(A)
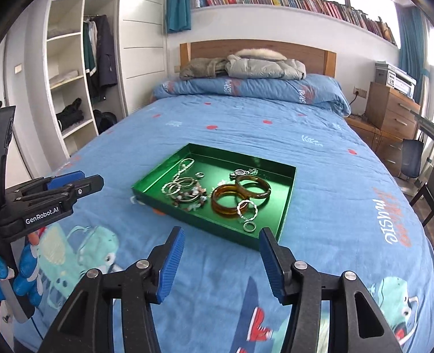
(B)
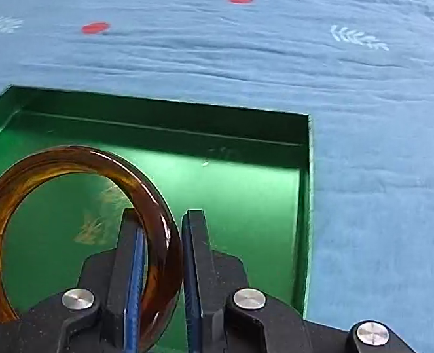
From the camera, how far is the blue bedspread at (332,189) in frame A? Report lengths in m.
Roughly 0.359 meters from the viewpoint.

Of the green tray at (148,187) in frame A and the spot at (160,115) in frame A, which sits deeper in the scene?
Farther: the spot at (160,115) in frame A

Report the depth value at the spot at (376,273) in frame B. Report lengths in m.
The spot at (376,273) in frame B sits about 0.258 meters away.

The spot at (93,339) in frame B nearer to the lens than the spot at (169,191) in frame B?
Yes.

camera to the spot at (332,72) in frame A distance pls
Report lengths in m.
Roughly 1.182 meters.

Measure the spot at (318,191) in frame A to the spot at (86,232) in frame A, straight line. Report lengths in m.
~0.522 meters

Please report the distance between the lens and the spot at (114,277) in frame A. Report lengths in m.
Looks like 0.065 meters.

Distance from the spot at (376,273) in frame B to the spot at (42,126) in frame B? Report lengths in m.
Just about 0.322 meters.

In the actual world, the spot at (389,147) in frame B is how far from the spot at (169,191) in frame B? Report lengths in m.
Roughly 0.207 meters in a straight line.

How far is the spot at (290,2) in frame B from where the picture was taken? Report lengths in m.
The depth is 0.627 meters.

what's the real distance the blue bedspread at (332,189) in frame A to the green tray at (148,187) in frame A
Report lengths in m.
About 0.434 meters, straight-line.

